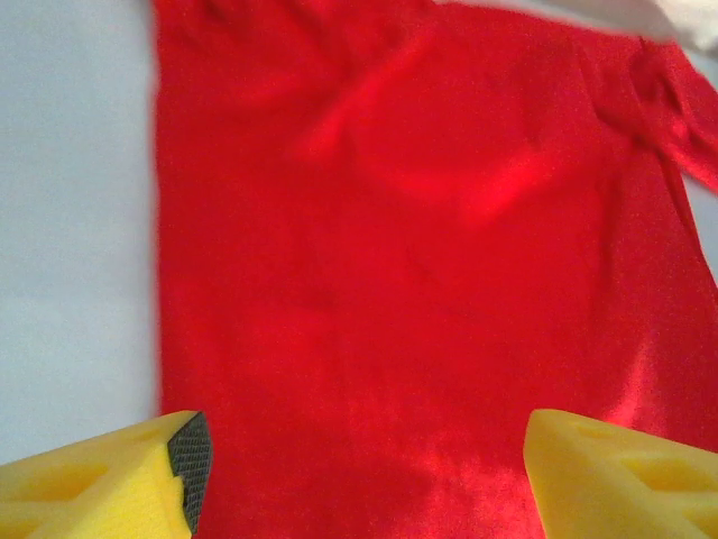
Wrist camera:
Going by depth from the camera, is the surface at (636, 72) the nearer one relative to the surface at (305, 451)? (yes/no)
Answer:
No
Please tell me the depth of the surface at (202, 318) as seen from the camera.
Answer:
23.7 centimetres
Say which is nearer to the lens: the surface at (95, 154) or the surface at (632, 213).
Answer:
The surface at (95, 154)
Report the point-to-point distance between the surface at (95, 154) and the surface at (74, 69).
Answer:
5.4 centimetres
